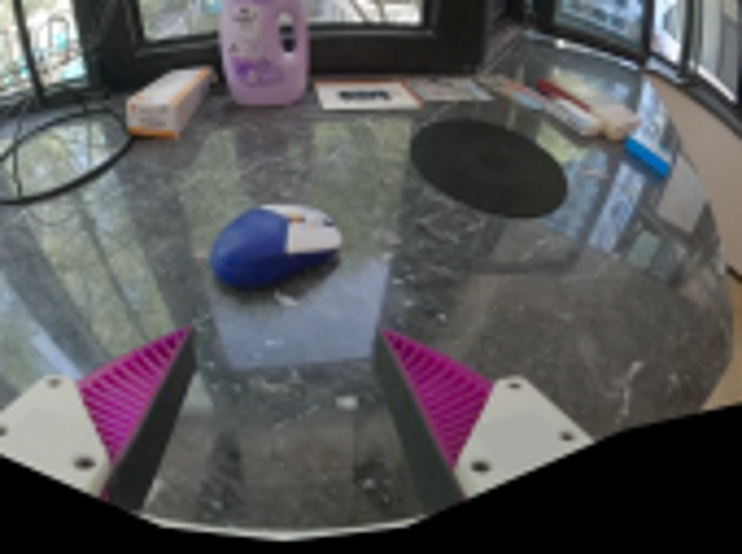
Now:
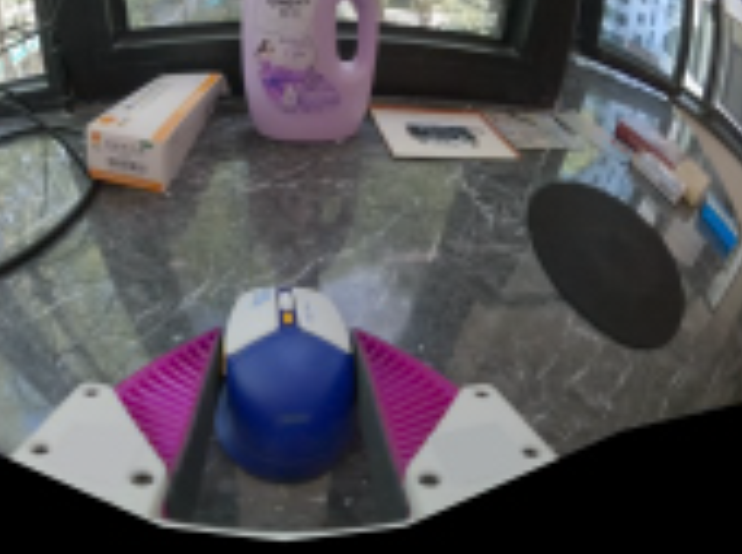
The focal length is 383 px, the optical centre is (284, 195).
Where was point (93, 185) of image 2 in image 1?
[130, 139]
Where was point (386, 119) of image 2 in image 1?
[324, 89]
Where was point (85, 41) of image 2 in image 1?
[116, 50]
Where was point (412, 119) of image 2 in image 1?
[344, 88]
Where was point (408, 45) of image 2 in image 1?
[337, 37]
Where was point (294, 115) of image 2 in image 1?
[255, 88]
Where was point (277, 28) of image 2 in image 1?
[239, 35]
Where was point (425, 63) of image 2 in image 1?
[356, 48]
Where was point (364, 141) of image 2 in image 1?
[306, 104]
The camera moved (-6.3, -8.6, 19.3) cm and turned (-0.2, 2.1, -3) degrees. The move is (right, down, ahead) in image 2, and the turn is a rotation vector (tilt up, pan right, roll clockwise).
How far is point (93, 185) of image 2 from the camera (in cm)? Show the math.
In image 1: (130, 139)
Lens distortion: too large to triangulate
Estimated depth: about 31.0 cm
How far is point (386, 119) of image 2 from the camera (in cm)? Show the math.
In image 1: (324, 89)
Lens distortion: small
Without the rotation = (324, 89) rotated by (0.2, -2.1, 3) degrees = (315, 90)
Disparity in x = 315 - 386 = -71 px
Pixels from centre = 315 - 284 = 31 px
Depth = (focal length * move right - pixels from centre * move ahead) / disparity = (383 * (-6.3) - 31 * 19.3) / (-71) = (-2412.9 - 598.3) / (-71) = -3011.2 / (-71) = 42.4 cm
